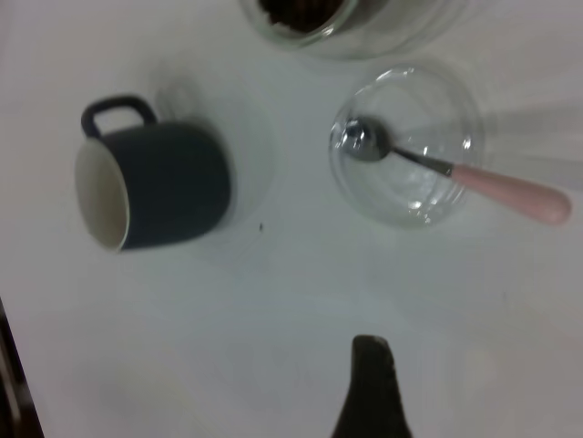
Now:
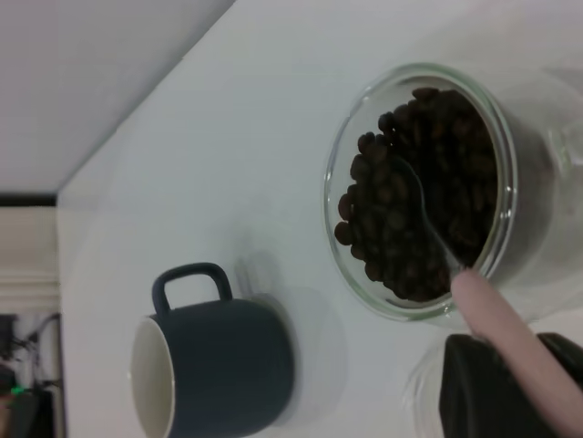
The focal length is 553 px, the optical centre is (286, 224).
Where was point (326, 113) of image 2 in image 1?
out of view
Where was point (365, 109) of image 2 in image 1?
out of view
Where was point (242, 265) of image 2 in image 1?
[162, 97]
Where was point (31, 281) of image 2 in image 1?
out of view
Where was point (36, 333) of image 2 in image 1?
out of view
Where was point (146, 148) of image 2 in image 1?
[35, 12]
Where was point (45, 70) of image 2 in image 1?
out of view
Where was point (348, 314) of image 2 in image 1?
[268, 104]
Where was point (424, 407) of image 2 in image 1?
[342, 157]
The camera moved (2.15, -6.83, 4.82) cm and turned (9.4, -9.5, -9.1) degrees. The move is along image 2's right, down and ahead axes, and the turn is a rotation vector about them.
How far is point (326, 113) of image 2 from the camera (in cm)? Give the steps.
Match in image 1: out of view, so can't triangulate
Estimated depth ≈ 35.0 cm
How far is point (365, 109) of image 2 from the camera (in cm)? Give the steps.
Match in image 1: out of view, so can't triangulate
Estimated depth ≈ 21.1 cm
